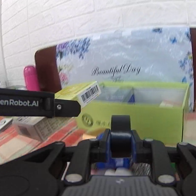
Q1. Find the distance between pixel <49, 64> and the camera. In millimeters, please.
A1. 644 millimeters

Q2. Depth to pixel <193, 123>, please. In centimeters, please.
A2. 33.7 centimeters

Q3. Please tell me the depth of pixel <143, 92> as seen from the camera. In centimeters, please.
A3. 44.9 centimeters

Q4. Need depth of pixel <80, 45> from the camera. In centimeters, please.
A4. 53.1 centimeters

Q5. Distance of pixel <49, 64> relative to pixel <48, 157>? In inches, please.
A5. 24.5 inches

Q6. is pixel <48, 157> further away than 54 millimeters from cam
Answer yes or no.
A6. yes

